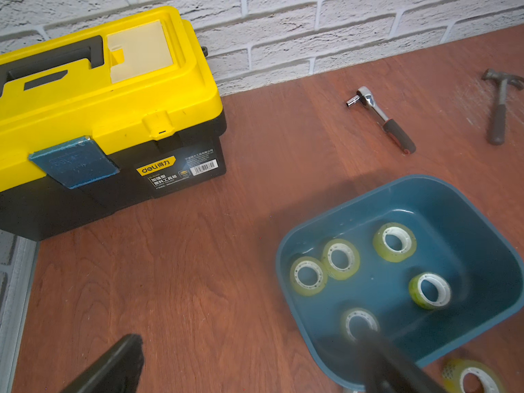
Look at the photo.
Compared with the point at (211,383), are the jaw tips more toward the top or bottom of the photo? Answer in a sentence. The jaw tips are closer to the top edge than the point at (211,383).
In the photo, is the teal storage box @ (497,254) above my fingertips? Yes.
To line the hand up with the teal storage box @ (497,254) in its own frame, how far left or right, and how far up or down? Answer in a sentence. It's 273 mm to the right and 69 mm down.
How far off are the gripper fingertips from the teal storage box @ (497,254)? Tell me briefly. About 316 mm from the teal storage box.
